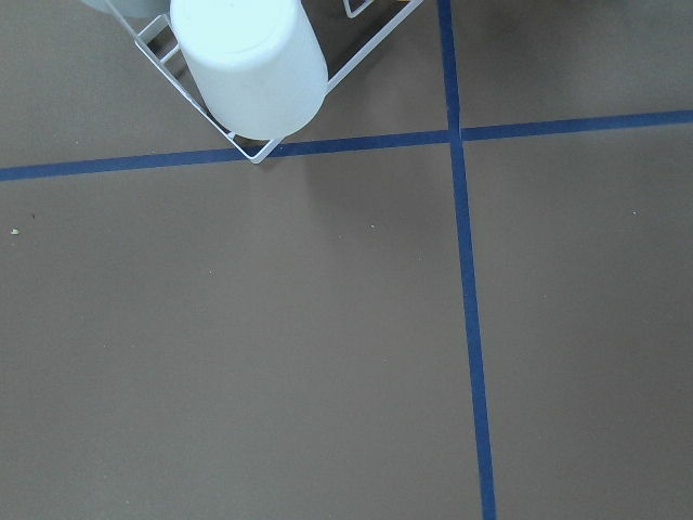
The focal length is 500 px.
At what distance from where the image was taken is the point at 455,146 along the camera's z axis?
37.8 centimetres

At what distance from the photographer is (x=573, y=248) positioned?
0.370 m

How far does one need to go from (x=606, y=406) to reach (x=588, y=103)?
0.224 metres

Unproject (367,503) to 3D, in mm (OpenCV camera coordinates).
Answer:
(15, 174, 366)

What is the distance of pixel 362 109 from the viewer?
38.1cm

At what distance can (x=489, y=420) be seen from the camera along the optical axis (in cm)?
36.6

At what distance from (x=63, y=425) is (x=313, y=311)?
0.206 meters

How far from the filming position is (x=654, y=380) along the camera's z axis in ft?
1.192

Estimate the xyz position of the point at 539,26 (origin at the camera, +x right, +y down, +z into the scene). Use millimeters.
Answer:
(146, -179, 380)

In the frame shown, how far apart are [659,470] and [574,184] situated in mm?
215

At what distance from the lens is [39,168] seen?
1.274 feet

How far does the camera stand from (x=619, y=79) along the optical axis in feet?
1.232

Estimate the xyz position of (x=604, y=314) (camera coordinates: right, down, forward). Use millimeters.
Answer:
(188, 38, 367)

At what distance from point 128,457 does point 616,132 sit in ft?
1.430

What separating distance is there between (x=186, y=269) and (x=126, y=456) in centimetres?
14.6

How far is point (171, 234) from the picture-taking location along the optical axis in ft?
1.251

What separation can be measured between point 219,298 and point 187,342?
40mm

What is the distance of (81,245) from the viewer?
38.3cm
